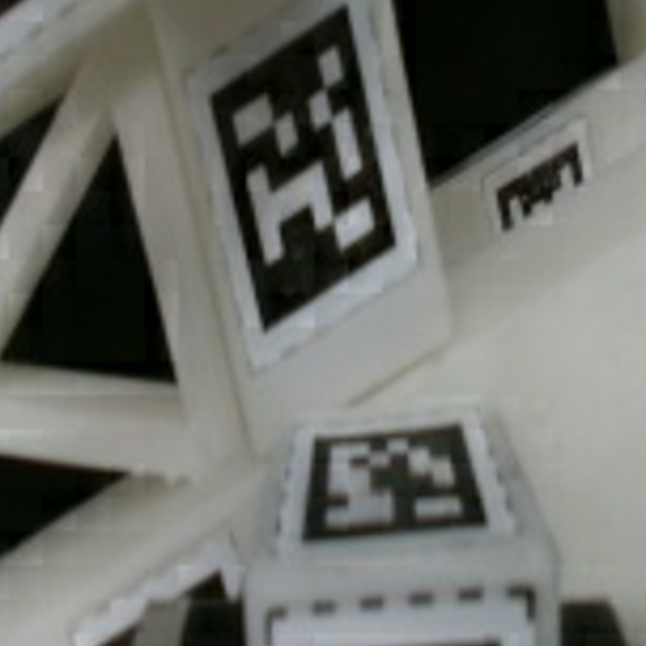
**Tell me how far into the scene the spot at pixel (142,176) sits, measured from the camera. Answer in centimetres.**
10.1

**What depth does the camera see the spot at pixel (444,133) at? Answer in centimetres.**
18.8

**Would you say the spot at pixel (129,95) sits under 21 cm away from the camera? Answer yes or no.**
Yes

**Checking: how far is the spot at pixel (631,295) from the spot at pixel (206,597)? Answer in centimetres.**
6.5

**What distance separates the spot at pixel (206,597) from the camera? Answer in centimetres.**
10.0

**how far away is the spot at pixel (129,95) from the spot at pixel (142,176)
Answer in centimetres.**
0.7

